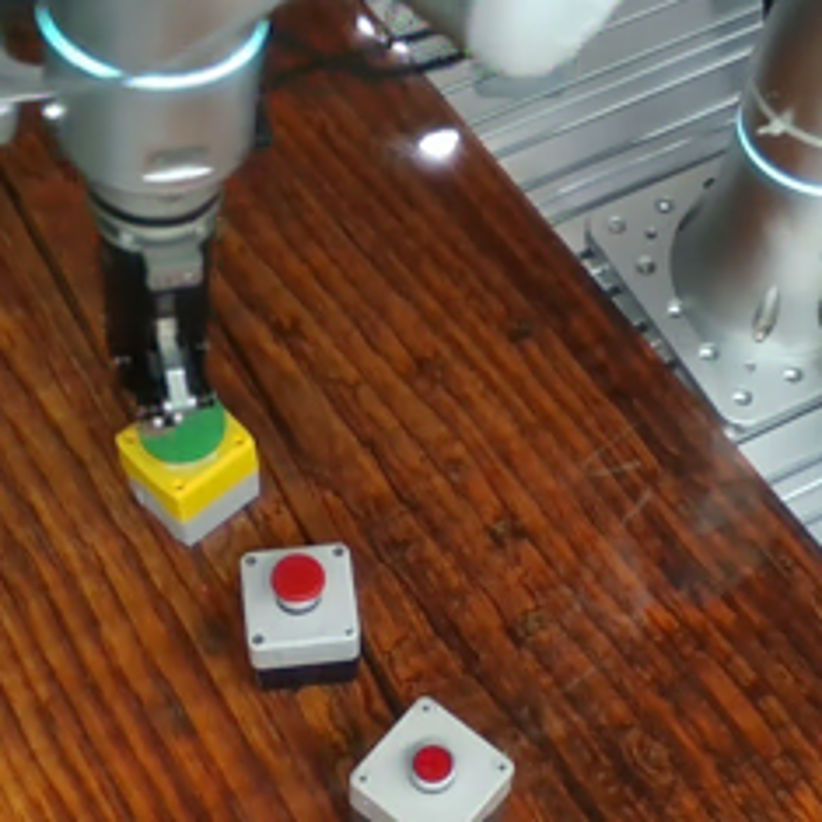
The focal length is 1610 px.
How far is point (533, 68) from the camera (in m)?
0.70
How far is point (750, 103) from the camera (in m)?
1.08
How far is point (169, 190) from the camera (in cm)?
76.3
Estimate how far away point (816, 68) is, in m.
1.00
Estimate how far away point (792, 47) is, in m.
1.01
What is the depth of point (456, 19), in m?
0.69
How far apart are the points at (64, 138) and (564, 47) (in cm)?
23.9
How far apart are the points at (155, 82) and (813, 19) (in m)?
0.46
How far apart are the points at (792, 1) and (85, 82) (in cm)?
48.8
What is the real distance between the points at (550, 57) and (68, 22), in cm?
20.9
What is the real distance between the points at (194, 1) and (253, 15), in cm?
4.2
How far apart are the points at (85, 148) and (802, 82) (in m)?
0.49
